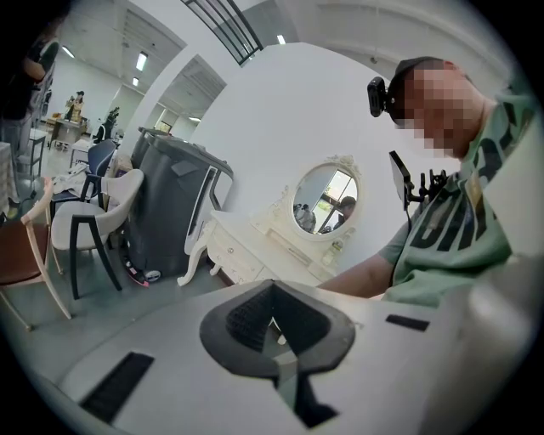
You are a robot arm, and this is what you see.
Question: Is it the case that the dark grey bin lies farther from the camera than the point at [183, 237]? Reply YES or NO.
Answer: NO

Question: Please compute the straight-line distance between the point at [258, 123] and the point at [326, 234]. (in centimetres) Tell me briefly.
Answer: Somewhere around 130.3 cm.

